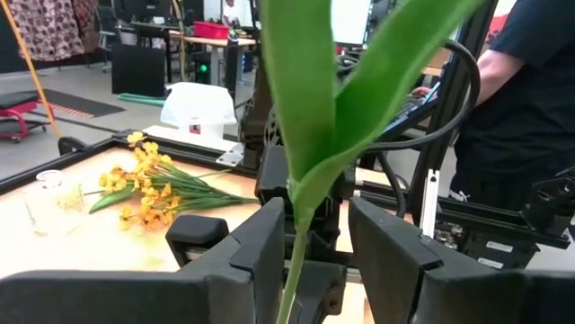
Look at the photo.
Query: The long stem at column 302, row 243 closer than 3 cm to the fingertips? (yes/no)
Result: Yes.
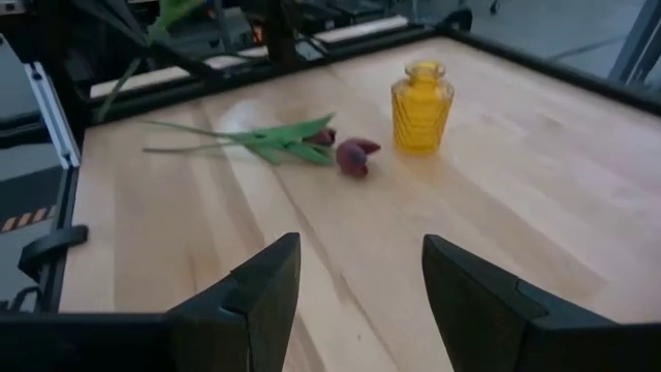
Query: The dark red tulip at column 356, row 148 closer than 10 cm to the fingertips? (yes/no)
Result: No.
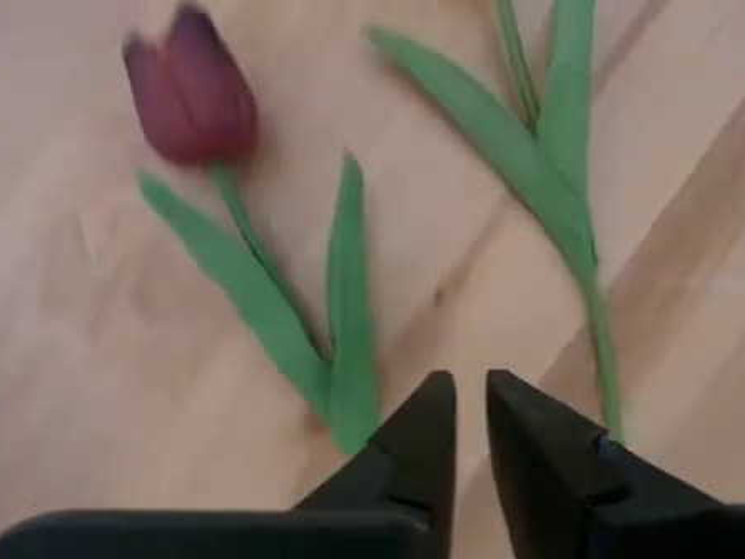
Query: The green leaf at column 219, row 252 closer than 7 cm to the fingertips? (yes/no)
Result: No.
